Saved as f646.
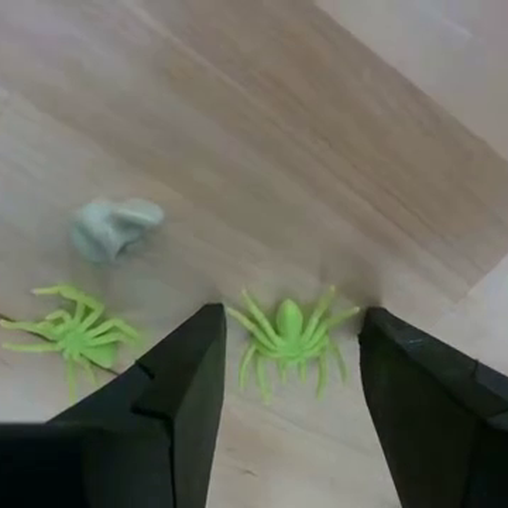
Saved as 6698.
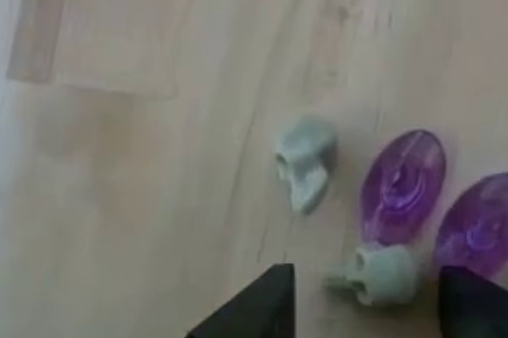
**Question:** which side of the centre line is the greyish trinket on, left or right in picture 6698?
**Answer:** right

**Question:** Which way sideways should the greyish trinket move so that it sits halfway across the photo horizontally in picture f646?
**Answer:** right

